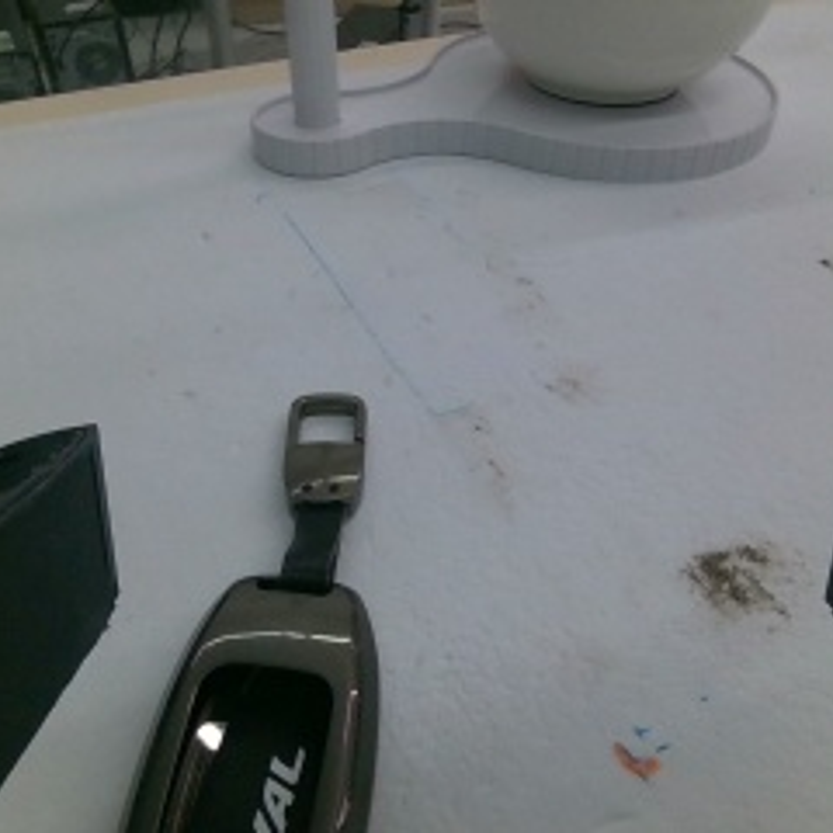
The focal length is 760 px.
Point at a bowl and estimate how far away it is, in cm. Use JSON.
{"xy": [598, 50], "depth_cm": 30.8}
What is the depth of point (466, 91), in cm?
35.4
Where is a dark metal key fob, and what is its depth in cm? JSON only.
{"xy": [258, 754], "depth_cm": 13.7}
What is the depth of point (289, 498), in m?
0.186
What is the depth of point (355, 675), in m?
0.143
